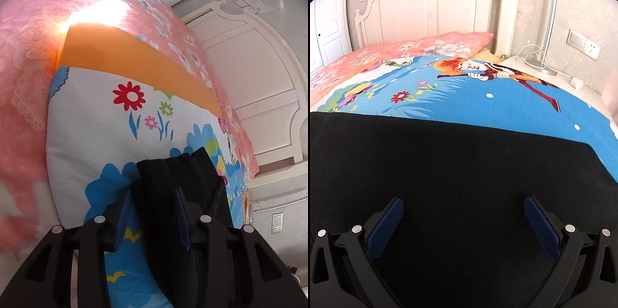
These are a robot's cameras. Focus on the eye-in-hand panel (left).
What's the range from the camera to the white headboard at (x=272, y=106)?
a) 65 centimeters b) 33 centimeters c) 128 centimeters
a) 65 centimeters
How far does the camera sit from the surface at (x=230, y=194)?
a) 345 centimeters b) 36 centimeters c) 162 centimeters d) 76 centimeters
b) 36 centimeters
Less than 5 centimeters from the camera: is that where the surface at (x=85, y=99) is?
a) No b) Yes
a) No
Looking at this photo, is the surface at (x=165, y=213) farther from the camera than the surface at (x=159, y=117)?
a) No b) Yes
a) No
